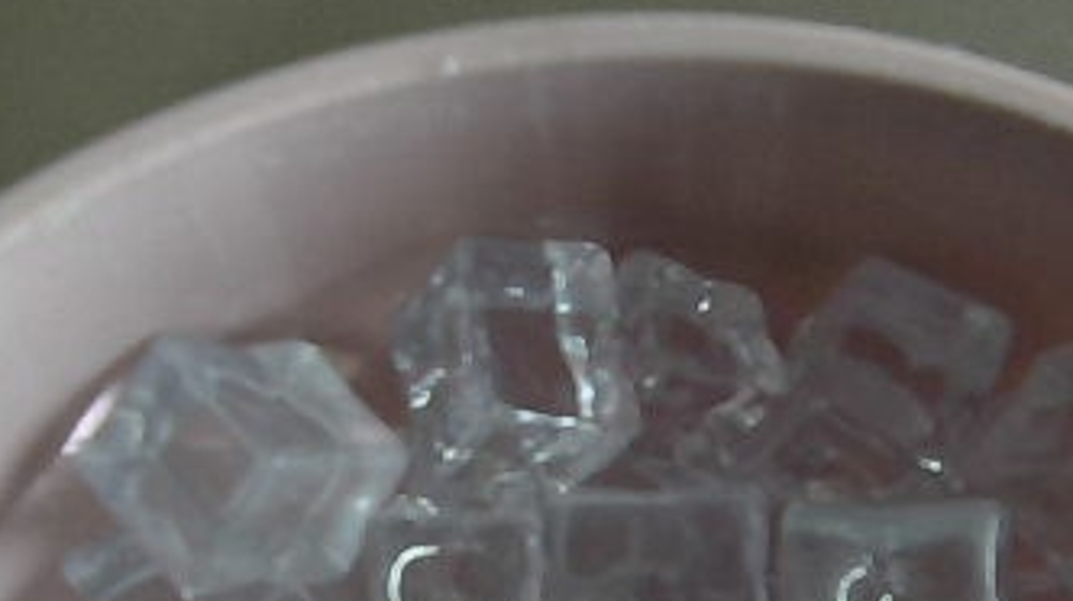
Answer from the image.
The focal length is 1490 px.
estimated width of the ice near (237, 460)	3.1 centimetres.
